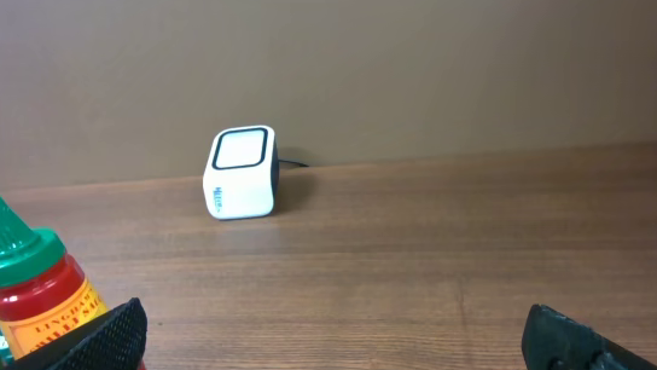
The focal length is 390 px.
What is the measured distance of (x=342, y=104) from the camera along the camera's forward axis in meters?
0.594

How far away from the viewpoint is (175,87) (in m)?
0.608

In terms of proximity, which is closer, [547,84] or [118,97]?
[547,84]

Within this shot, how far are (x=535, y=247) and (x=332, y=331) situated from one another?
224 mm

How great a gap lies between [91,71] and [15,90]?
5.67 inches

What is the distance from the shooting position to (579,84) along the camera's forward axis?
1.781ft

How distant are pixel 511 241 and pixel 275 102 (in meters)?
0.383

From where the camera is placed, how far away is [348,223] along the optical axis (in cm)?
48.0

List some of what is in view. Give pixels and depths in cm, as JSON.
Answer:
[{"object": "scanner", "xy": [242, 173], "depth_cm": 50.5}, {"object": "green cap", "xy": [19, 259], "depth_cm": 20.4}]

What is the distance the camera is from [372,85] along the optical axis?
0.575 m

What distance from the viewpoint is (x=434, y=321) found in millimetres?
328

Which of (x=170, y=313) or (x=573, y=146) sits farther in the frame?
(x=573, y=146)

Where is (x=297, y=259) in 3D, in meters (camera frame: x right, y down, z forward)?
(-0.033, 0.080, 0.427)

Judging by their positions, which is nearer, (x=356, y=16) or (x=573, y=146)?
(x=356, y=16)

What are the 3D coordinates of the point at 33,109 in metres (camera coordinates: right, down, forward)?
(-0.491, -0.125, 0.650)

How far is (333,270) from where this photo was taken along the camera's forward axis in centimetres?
40.3

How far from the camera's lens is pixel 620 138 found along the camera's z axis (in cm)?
57.2

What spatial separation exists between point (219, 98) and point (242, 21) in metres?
0.122
